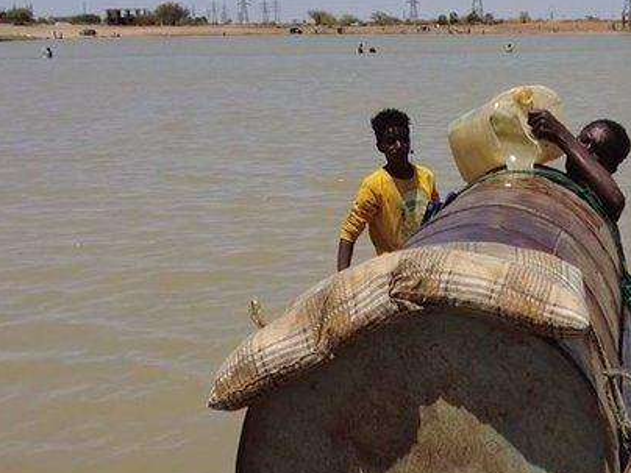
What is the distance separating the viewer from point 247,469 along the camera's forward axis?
246 centimetres

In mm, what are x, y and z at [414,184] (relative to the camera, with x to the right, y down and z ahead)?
(507, -263, 5199)

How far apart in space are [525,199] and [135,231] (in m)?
7.43

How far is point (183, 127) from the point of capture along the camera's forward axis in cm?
1933

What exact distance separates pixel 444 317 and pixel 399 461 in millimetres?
360

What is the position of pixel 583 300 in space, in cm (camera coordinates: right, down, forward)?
(59, 14, 219)

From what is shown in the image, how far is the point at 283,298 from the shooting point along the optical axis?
26.1 ft

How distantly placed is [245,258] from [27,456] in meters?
3.80

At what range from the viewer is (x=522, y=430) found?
2.24 meters

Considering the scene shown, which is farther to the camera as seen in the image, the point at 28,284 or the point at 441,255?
the point at 28,284

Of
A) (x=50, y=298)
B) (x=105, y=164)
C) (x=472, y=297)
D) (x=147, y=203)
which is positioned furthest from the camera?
(x=105, y=164)

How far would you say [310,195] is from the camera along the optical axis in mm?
11866

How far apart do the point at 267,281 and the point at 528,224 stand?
18.0 ft

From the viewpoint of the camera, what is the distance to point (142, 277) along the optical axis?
8.69 meters

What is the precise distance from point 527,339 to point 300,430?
1.87 ft

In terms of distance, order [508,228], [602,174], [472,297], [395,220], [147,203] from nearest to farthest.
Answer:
[472,297]
[508,228]
[602,174]
[395,220]
[147,203]

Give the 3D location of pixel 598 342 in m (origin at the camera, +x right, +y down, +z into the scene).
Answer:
(0.69, 0.26, 2.41)

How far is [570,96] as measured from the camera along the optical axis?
24598 millimetres

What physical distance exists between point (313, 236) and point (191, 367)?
11.2 ft

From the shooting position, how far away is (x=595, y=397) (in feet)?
7.19

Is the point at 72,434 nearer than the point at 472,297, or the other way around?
the point at 472,297

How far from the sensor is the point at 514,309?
6.84ft

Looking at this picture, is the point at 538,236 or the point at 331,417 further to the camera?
the point at 538,236
